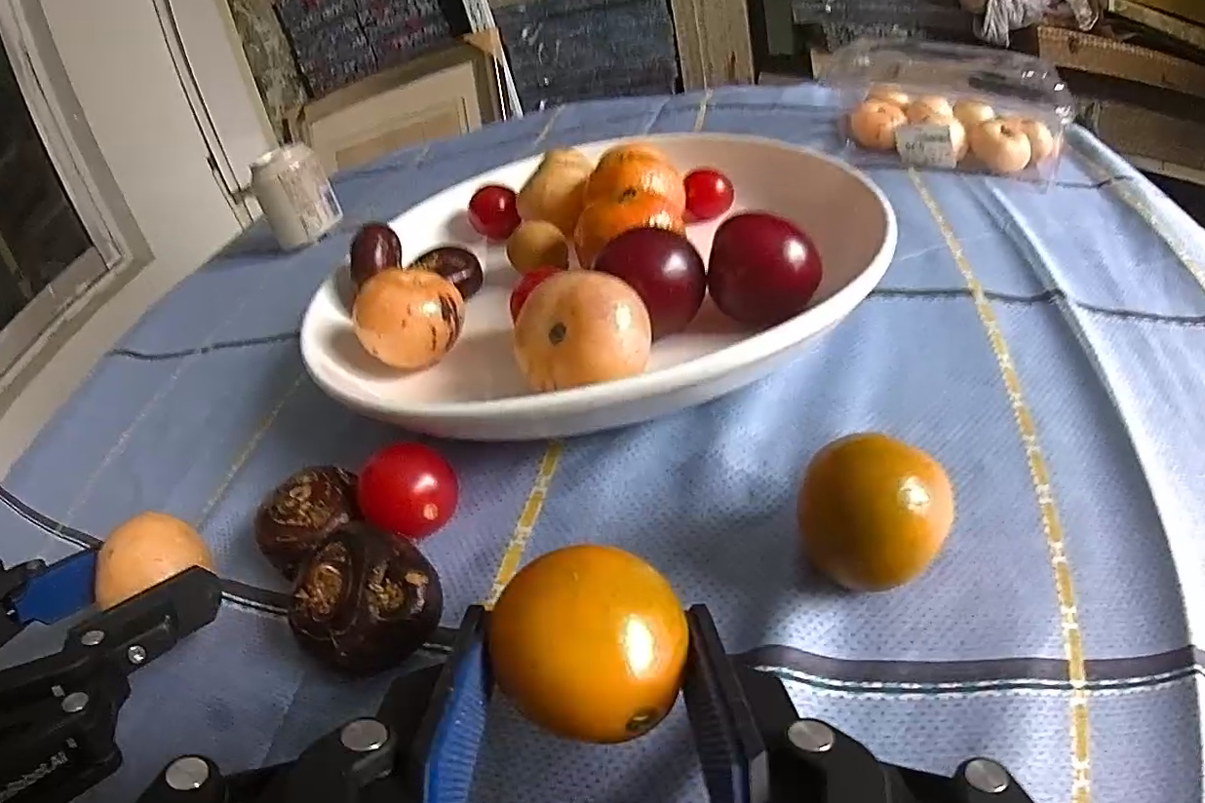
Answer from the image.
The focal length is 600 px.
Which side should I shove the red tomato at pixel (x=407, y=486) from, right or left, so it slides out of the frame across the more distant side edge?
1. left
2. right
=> 1. left
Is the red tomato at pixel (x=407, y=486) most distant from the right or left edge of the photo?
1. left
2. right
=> 2. right
